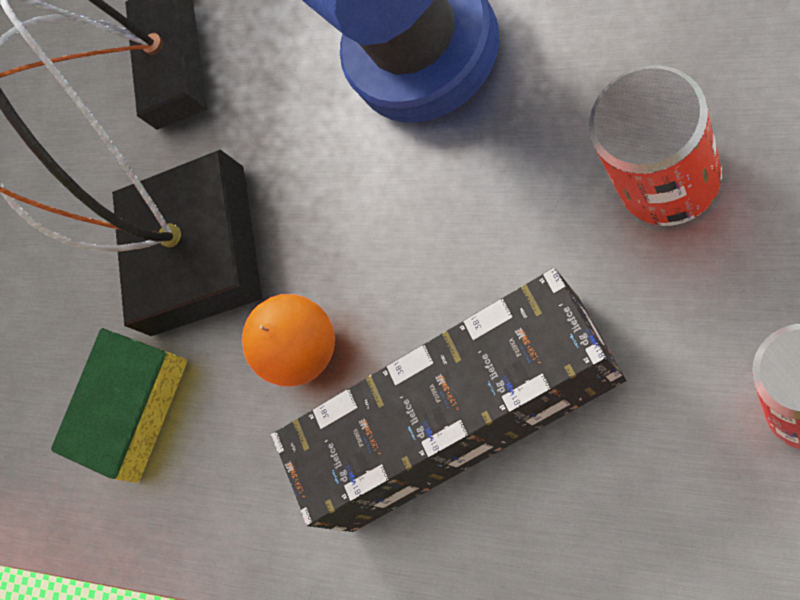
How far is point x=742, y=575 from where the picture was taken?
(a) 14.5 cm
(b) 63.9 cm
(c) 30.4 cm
(b)
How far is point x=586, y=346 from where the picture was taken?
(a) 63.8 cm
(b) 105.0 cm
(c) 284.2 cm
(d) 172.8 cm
(a)
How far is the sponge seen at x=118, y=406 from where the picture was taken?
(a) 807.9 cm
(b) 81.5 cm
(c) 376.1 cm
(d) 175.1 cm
(b)
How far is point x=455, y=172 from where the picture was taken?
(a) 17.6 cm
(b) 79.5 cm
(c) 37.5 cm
(b)
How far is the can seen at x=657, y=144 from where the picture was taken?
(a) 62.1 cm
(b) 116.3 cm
(a)
